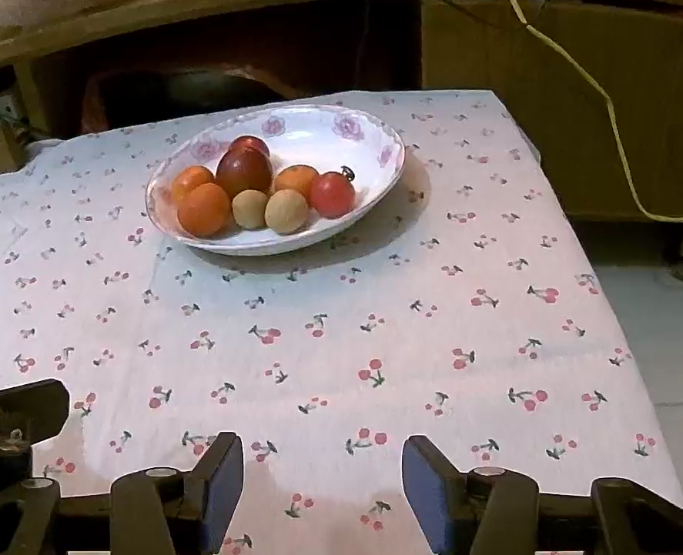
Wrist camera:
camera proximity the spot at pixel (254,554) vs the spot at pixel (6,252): the spot at pixel (254,554)
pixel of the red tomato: (331,195)
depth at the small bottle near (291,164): not found
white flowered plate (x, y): (368,152)
